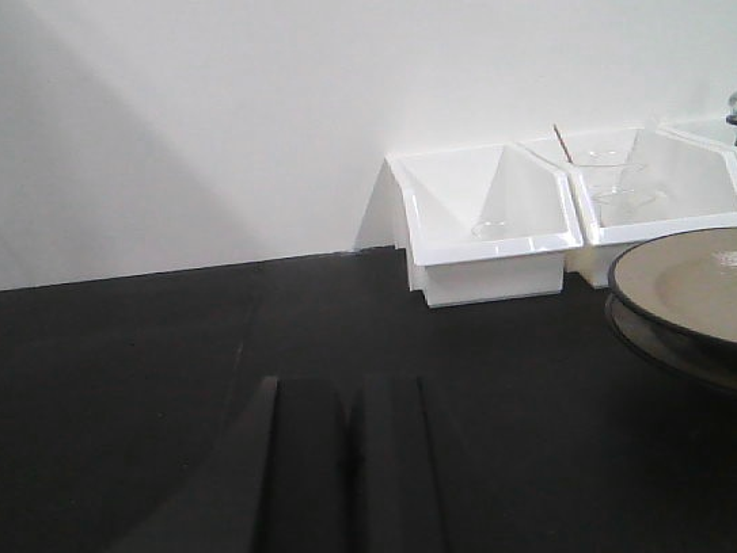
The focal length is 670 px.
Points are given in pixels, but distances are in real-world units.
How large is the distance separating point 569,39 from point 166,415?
60.1 centimetres

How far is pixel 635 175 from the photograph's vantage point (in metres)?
0.796

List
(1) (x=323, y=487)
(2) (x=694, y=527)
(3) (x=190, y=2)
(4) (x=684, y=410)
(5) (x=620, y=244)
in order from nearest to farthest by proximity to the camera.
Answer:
1. (1) (x=323, y=487)
2. (2) (x=694, y=527)
3. (4) (x=684, y=410)
4. (5) (x=620, y=244)
5. (3) (x=190, y=2)

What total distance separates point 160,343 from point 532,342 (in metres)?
0.343

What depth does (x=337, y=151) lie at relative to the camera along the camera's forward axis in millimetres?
802

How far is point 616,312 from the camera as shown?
48.0 cm

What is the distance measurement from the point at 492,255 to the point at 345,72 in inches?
11.99

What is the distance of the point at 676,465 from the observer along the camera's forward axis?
40.8 centimetres

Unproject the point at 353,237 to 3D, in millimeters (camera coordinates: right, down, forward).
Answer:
(-19, -49, 841)

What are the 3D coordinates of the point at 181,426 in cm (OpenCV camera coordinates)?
(-13.9, 11.1, 50.0)

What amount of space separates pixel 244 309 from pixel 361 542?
2.072 ft

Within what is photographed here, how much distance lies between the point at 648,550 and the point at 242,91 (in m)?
0.620

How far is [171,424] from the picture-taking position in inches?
19.81

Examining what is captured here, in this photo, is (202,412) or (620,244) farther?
(620,244)

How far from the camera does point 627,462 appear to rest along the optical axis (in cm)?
41.4

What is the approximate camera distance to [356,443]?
9.5 centimetres

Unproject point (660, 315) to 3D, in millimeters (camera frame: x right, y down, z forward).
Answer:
(184, 24, 433)

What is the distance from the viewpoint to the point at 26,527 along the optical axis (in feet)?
1.353

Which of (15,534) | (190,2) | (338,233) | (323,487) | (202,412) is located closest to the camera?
(323,487)

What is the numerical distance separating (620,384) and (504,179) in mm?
356

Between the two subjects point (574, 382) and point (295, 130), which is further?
point (295, 130)

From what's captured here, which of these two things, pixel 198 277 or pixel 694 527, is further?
pixel 198 277

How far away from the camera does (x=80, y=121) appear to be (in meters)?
0.769
